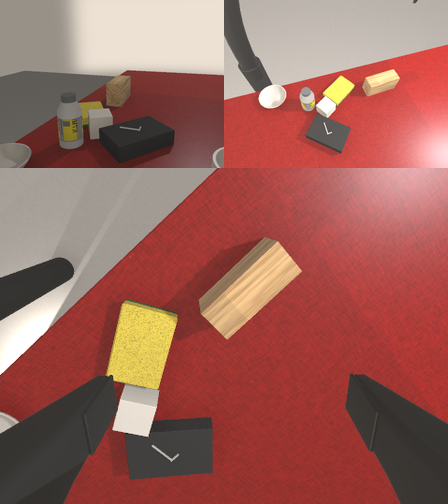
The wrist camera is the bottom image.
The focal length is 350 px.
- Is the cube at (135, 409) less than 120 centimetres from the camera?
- Yes.
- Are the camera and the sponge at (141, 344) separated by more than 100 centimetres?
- No.
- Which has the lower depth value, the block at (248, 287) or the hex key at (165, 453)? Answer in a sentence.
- The block sits closer.
